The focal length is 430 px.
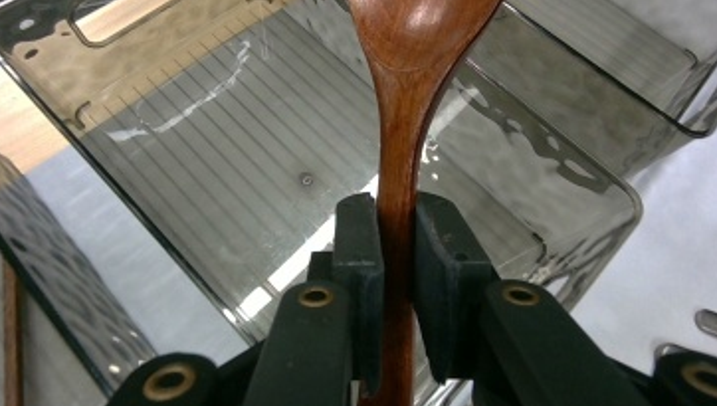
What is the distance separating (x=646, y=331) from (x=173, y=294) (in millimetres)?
258

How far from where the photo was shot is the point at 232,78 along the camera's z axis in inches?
10.63

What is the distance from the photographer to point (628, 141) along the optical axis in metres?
0.22

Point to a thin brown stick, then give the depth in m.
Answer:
[12, 347], 0.202 m

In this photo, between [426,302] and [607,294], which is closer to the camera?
[426,302]

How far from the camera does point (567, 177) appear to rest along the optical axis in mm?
200

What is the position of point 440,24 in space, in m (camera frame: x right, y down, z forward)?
(0.016, -0.036, 0.086)

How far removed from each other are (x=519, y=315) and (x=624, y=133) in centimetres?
19.8

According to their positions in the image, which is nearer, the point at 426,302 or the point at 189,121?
the point at 426,302

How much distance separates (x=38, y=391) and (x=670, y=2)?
444mm

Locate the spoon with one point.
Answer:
[412, 58]

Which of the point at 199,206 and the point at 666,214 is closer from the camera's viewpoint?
the point at 199,206

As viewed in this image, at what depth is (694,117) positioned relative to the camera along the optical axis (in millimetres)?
222

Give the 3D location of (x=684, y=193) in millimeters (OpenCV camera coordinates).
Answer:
(207, -6, 272)

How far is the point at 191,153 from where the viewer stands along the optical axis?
24.9 centimetres

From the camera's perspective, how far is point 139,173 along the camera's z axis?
0.795 feet

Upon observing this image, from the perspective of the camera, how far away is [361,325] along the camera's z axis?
77 mm

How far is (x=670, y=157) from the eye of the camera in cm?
28.2

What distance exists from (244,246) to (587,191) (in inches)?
6.80
